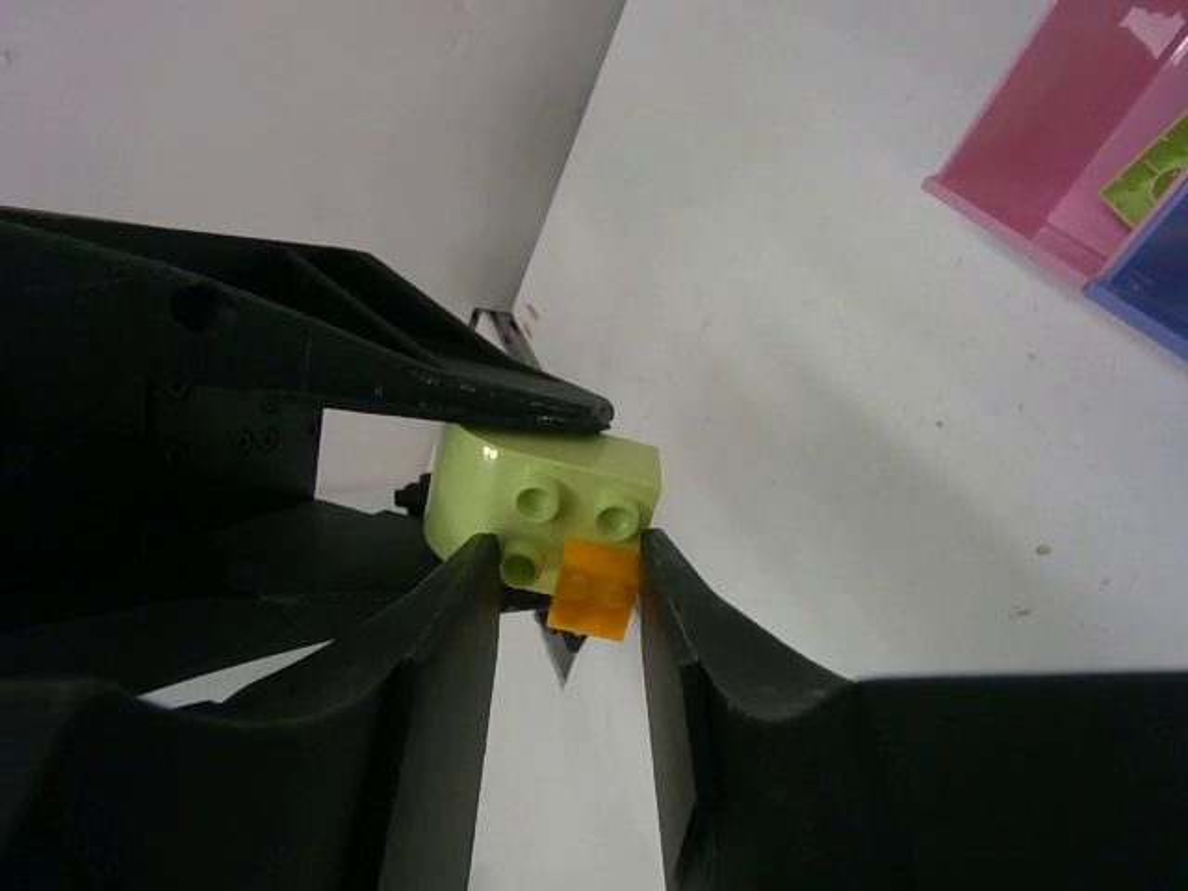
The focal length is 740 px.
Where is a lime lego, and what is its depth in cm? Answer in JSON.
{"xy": [539, 483], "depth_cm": 14.1}
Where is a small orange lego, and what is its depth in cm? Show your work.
Location: (598, 589)
Endpoints: (587, 634), (605, 543)
Apparent size = √((605 − 587)² + (634 − 543)²) = 93 px
Physical size ≈ 1.9 cm
Distance from the camera = focal length × physical size ÷ apparent size = 740 × 1.9 ÷ 93 = 15.1 cm
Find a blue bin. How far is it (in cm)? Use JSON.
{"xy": [1155, 279], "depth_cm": 22.0}
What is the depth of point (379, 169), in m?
0.694
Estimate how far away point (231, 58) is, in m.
0.593
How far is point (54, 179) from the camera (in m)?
0.598
